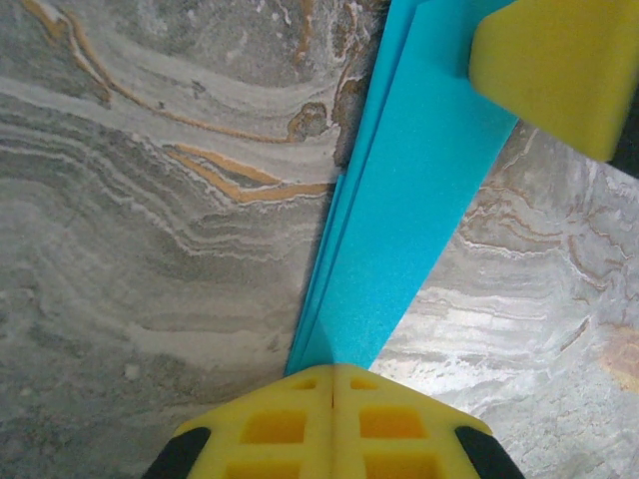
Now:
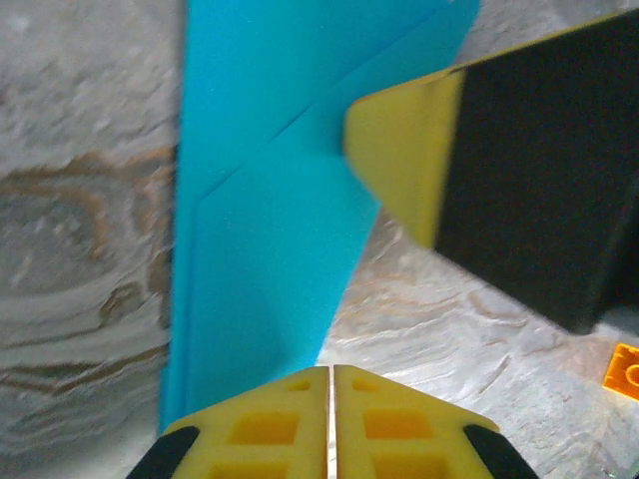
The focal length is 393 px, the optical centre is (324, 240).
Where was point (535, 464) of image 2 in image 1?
[588, 451]
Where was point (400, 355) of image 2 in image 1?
[509, 280]
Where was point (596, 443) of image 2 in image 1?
[637, 448]
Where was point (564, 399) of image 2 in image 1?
[621, 387]
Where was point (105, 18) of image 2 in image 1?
out of view
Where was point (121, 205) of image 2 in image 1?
[328, 14]
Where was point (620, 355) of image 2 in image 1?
out of view
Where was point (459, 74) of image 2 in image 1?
moved
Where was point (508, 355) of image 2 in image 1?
[587, 318]
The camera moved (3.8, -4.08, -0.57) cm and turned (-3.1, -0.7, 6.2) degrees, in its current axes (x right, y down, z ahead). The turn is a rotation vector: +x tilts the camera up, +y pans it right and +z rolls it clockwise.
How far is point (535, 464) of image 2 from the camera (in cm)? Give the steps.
Same point in image 1: (588, 451)
Lens distortion: small
Corrected for the turn = (588, 451) rotated by (3.1, 0.7, -6.2) degrees = (608, 397)
Parallax in x = 608 - 535 = 73 px
Pixels from centre = 608 - 324 = 284 px
Depth = (focal length · move right - pixels from centre · move ahead) / parallax = (393 · 3.8 - 284 · (-0.57)) / 73 = (1493.4 - (-161.88)) / 73 = 1655.28 / 73 = 22.7 cm
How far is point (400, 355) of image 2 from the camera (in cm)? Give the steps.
Same point in image 1: (509, 280)
Lens distortion: small
Corrected for the turn = (509, 280) rotated by (3.1, 0.7, -6.2) degrees = (516, 238)
Parallax in y = 238 - 355 = -117 px
Pixels from centre = 238 - 240 = -2 px
Depth = (focal length · move down - pixels from centre · move ahead) / parallax = (393 · (-4.08) - (-2) · (-0.57)) / (-117) = (-1603.44 - 1.14) / (-117) = -1604.58 / (-117) = 13.7 cm
